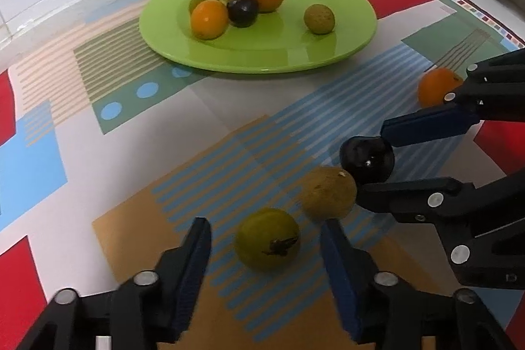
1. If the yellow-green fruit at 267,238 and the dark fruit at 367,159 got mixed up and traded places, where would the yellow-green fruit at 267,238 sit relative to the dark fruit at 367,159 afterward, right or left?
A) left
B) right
B) right
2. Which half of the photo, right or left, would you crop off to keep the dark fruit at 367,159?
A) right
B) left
B) left
